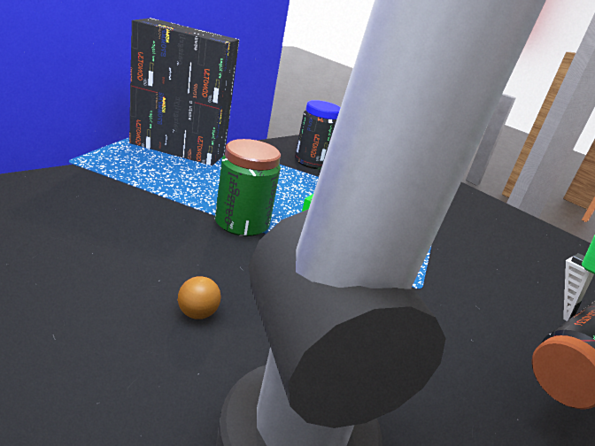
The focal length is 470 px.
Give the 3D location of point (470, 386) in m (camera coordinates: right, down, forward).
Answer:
(0.175, 0.165, 0.468)

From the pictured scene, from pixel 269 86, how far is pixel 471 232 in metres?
0.769

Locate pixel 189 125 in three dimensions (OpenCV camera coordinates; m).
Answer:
(-0.181, -0.165, 0.783)

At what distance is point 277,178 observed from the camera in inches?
24.05

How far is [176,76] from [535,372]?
645mm

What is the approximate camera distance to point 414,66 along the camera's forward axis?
0.655ft

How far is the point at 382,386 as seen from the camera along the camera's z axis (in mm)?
271

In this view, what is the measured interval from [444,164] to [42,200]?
56.5 cm

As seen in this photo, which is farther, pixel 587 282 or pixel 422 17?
pixel 587 282

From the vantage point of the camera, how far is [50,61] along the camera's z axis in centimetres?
90.1

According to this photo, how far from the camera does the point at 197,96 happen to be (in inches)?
29.83

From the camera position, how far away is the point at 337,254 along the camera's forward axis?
0.809 feet

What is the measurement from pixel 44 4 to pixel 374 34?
864 mm

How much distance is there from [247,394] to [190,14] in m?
0.939

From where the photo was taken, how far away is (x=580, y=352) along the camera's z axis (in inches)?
14.66

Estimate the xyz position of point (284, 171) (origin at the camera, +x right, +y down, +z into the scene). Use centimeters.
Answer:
(-2.4, -9.5, 85.1)

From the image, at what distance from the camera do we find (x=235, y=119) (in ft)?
4.228

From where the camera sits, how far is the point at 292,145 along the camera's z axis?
981mm

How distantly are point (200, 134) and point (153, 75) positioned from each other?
4.61 inches
